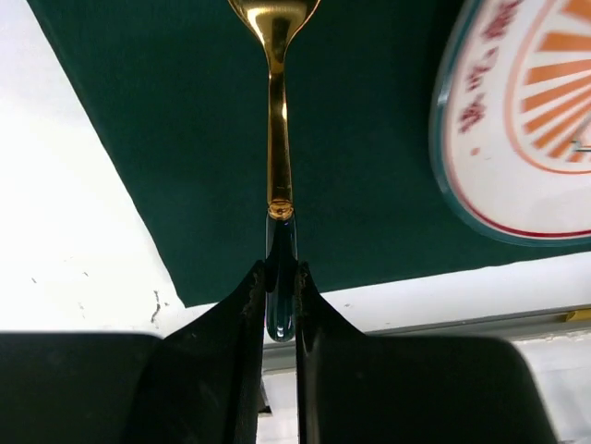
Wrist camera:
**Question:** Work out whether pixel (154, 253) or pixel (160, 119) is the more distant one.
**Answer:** Pixel (154, 253), by depth.

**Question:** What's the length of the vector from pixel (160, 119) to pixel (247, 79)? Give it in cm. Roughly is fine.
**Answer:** The distance is about 4cm.

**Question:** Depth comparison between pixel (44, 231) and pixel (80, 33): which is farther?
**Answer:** My answer is pixel (44, 231).

